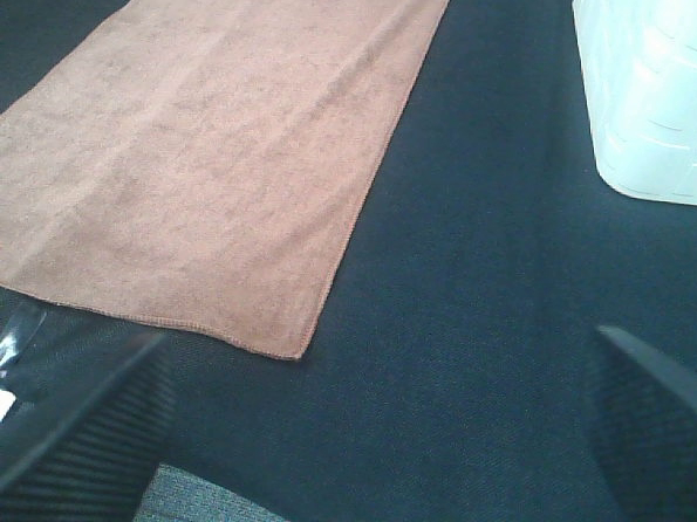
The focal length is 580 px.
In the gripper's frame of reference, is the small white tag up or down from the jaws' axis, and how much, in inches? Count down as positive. 5.6
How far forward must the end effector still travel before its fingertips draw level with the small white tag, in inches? 7.1
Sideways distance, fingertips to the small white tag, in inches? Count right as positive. -8.1
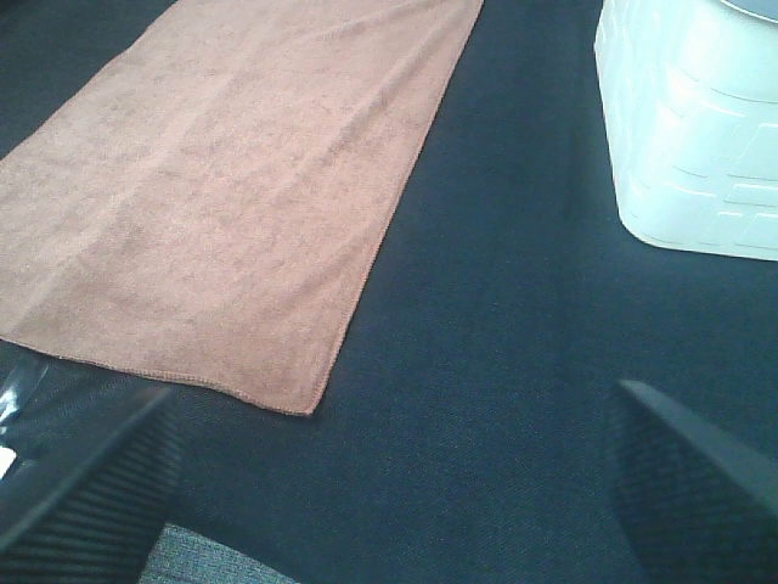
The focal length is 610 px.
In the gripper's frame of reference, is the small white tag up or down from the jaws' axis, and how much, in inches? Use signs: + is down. 5.6
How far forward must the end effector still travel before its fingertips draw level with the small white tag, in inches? 7.1
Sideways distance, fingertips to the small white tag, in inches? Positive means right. -8.1
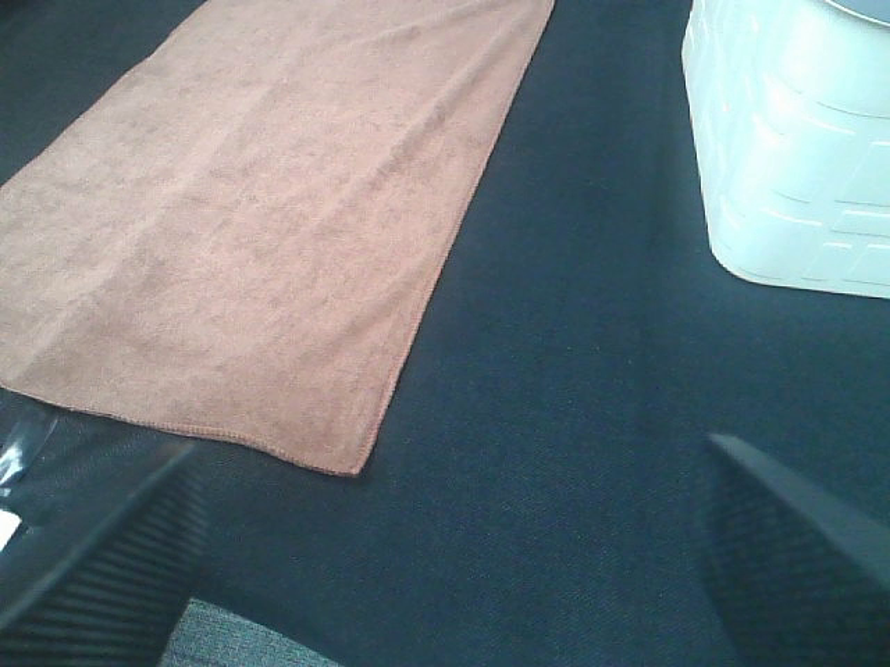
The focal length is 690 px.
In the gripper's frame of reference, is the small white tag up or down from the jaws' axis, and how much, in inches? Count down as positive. 5.6
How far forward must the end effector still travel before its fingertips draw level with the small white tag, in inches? 7.1
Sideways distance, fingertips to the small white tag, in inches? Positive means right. -8.1
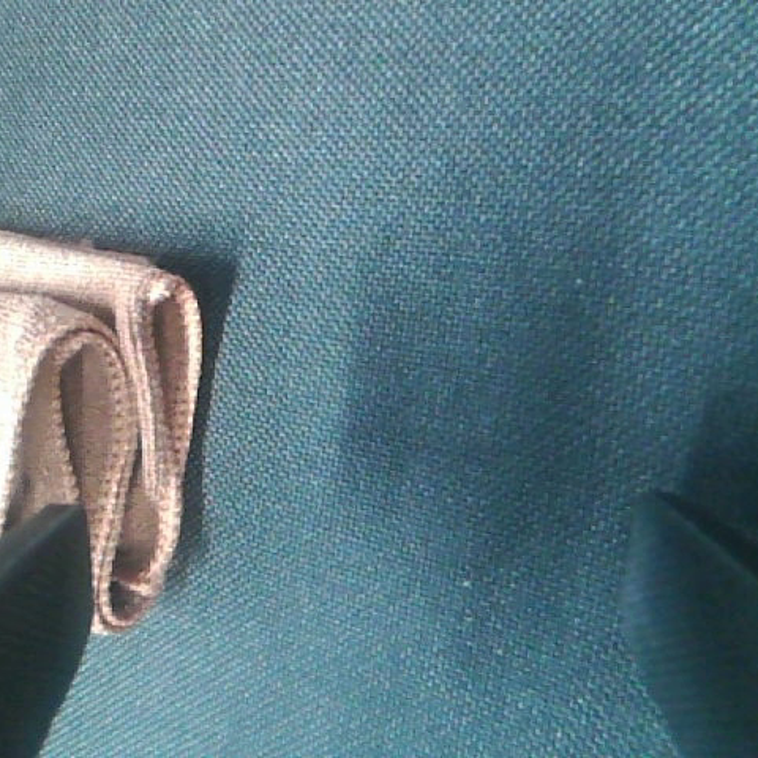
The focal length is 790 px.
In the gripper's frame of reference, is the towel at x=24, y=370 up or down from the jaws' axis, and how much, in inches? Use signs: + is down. -0.6
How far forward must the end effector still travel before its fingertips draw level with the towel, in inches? 1.5
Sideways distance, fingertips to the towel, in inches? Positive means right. -2.4
